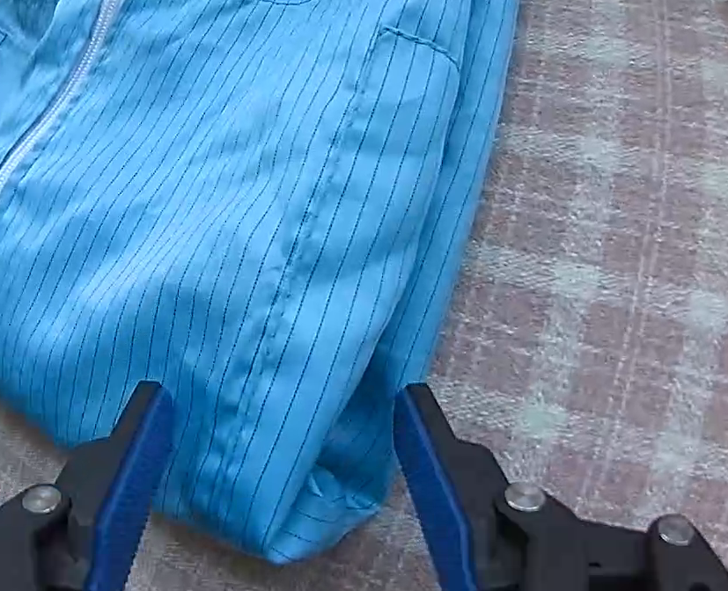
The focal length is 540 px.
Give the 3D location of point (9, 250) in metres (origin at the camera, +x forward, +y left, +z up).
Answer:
(0.154, 0.119, 0.014)

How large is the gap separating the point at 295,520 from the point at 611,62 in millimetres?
162

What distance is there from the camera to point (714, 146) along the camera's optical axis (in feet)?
0.441

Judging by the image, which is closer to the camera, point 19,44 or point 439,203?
point 439,203

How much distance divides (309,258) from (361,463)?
0.055m

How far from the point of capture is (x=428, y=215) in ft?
0.464

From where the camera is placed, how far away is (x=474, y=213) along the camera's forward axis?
146 mm

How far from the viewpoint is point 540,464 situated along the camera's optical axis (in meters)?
0.132

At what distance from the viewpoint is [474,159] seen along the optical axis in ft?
0.477

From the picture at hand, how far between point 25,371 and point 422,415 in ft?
0.411

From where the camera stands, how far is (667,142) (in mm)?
139

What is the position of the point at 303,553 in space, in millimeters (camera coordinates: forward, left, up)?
(121, 13, -63)

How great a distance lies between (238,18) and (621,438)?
173mm

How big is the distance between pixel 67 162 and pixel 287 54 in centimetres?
8.3

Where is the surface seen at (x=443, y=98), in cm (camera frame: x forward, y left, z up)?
(13.4, -2.2, 5.1)

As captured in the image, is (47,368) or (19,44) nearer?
(47,368)

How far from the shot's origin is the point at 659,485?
0.399 ft

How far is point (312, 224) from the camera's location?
0.128m

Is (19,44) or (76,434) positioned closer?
(76,434)

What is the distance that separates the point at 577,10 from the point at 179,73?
0.137 metres

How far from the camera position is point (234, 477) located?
12.1 cm
